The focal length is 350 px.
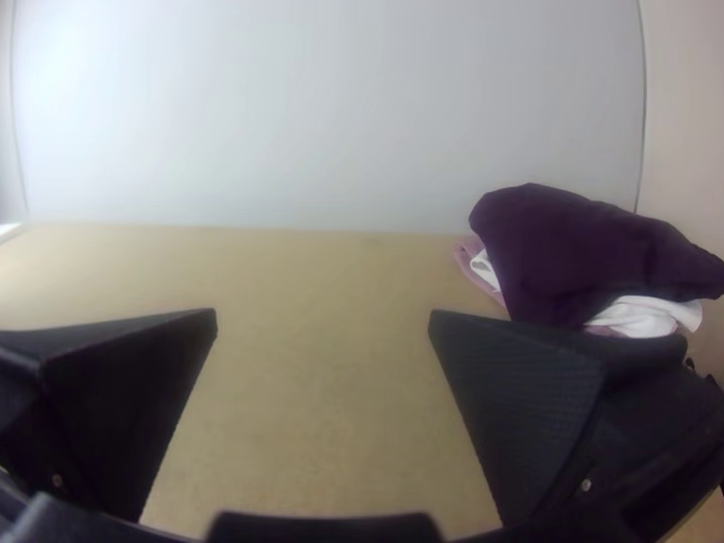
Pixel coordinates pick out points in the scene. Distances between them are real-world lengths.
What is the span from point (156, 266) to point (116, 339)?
478 millimetres

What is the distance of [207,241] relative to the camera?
0.545m

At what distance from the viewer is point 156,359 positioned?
69 mm

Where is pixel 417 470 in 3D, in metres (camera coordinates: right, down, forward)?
(0.040, 0.133, 0.201)

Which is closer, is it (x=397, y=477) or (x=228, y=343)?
(x=397, y=477)

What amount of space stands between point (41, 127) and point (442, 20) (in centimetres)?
119.4

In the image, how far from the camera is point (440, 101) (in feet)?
1.859

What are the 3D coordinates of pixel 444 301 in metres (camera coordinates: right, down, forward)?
(0.095, 0.035, 0.387)

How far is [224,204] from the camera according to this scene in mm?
706

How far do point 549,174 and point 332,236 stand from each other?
45.1 centimetres

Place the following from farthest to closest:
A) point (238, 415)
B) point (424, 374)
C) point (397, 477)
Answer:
point (424, 374)
point (238, 415)
point (397, 477)

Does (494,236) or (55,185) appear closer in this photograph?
(494,236)

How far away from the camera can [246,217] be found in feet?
2.341

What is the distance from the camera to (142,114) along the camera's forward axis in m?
0.627

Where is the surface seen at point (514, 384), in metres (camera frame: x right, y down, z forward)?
(0.034, 0.026, 0.068)

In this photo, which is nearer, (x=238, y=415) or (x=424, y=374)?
(x=238, y=415)

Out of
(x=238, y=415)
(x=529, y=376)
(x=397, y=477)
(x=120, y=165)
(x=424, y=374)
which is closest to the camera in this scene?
(x=529, y=376)

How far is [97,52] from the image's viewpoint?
0.555 m

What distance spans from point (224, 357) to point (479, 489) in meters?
0.240

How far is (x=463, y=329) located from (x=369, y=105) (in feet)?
1.919

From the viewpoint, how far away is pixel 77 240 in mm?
540

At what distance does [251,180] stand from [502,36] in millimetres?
585

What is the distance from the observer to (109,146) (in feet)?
2.208
